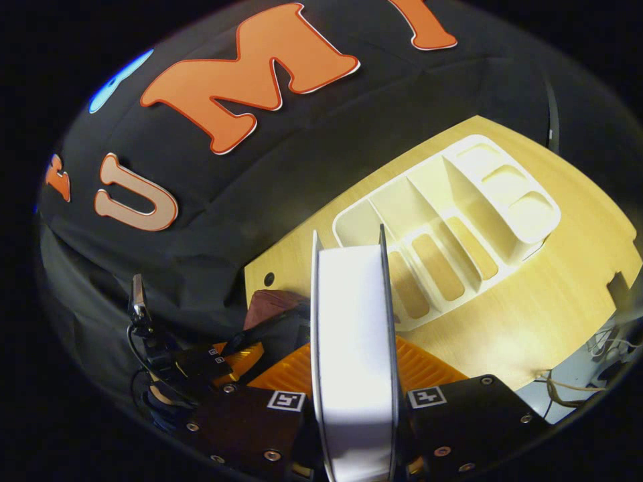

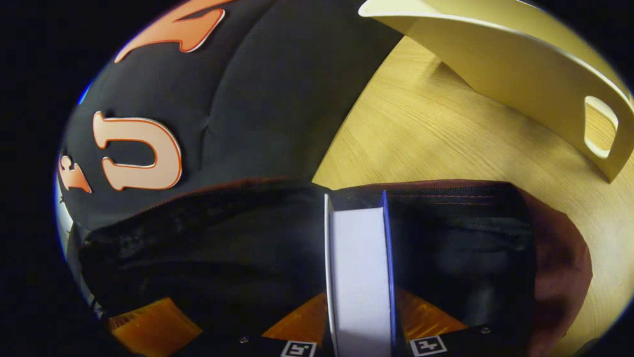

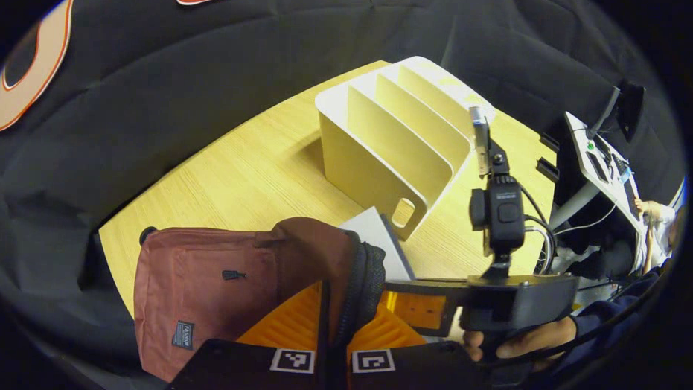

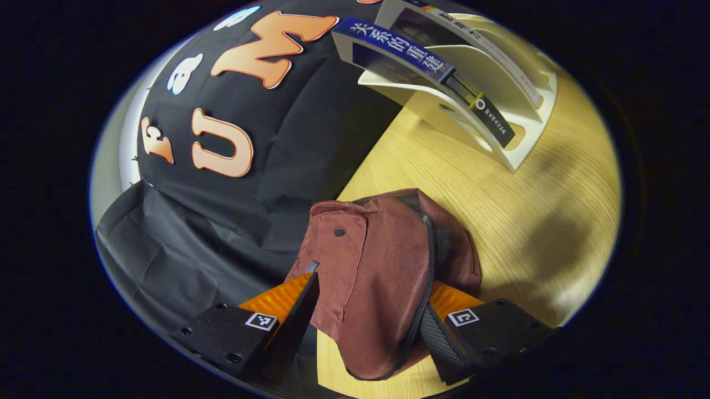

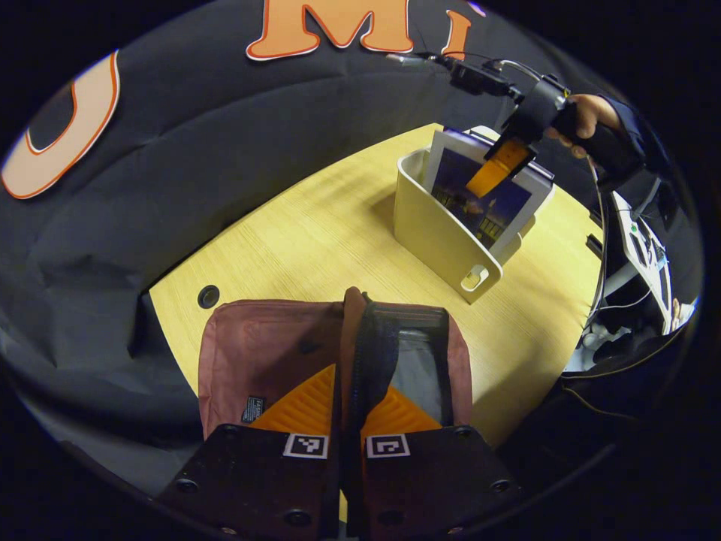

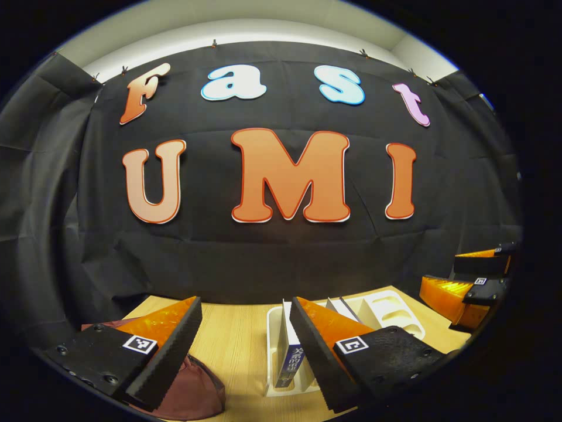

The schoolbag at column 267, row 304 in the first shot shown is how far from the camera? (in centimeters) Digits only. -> 49.9
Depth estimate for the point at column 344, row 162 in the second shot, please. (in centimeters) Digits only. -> 44.8
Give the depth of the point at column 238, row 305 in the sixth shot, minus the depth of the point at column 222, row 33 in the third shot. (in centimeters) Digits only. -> 37.1
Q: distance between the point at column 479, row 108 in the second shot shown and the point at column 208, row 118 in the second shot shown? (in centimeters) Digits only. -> 46.2
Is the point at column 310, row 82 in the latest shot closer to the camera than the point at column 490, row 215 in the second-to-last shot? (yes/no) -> No.
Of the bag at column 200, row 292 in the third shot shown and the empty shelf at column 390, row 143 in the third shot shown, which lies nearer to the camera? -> bag
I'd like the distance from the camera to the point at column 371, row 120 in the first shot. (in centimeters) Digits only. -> 42.3
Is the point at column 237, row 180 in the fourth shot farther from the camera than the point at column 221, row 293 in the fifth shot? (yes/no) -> Yes.
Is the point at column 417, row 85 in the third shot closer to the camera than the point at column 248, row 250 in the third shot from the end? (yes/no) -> Yes.
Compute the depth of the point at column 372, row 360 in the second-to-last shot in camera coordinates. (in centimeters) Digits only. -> 12.0
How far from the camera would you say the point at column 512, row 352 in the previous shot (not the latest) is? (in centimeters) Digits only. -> 36.1
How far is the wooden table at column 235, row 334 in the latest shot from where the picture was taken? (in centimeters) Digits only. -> 46.0
